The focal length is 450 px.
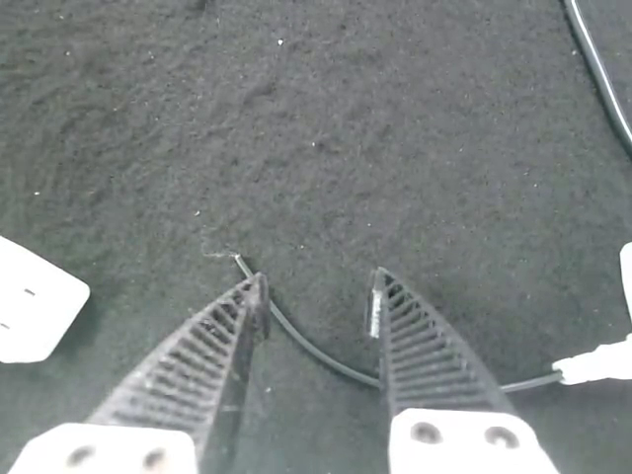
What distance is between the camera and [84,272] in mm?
160

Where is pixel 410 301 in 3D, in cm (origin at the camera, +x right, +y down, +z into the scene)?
(2.6, 1.8, 11.6)

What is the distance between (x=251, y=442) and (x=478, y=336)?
87 mm

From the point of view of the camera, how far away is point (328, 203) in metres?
0.169

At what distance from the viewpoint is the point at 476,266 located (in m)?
0.166

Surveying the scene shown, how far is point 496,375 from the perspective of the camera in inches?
6.20

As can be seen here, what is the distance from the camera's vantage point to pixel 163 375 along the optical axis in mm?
91

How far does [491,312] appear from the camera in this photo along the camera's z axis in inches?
6.40

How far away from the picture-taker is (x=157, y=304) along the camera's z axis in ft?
0.521

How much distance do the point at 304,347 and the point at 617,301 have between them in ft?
0.382

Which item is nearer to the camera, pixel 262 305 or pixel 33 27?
pixel 262 305

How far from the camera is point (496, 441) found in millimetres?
75

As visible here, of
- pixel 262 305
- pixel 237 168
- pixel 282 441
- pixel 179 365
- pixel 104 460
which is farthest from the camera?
pixel 237 168

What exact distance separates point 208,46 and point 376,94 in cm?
7.0

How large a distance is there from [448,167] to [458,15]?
0.068 metres

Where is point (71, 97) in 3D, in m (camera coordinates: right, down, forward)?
(-0.092, -0.051, 0.174)

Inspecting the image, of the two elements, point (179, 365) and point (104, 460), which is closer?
point (104, 460)
